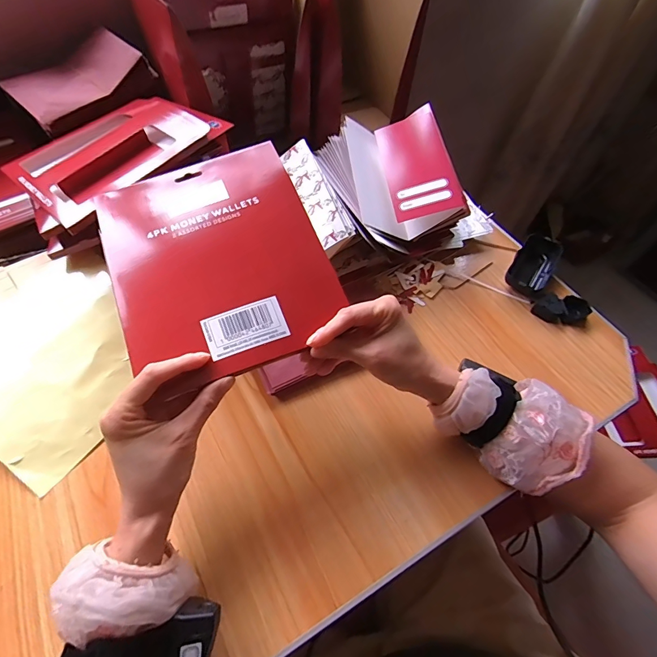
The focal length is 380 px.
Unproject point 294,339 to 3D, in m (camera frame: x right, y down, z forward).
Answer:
(-0.030, 0.010, 0.337)

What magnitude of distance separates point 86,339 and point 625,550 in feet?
1.895

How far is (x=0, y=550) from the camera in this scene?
34.0 centimetres

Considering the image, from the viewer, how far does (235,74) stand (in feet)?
1.913

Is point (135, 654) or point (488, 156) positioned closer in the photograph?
point (135, 654)

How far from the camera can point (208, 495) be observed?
1.230 ft

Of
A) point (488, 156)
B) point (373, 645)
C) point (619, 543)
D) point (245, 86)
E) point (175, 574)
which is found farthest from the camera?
point (488, 156)

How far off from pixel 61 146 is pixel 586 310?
0.719 m

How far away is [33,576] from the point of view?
0.331 m

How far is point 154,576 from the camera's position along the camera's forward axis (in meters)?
0.276

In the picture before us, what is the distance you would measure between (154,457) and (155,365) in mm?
70

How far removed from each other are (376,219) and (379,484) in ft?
1.072

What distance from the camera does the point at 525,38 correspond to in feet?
3.571

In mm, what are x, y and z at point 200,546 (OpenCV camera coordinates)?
(-117, 200, 350)

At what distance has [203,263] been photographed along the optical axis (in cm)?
35.4

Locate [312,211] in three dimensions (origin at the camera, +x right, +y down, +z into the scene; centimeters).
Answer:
(-2.1, -14.8, 47.8)

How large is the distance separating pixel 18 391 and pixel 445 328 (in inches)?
19.52

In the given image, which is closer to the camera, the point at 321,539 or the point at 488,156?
the point at 321,539

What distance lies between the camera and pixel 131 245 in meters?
0.360

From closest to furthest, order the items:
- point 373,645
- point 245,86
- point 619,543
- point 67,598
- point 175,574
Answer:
point 67,598, point 175,574, point 619,543, point 373,645, point 245,86

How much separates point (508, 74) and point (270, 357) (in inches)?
51.87

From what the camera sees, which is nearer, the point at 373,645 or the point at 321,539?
the point at 321,539

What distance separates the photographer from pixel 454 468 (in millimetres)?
403
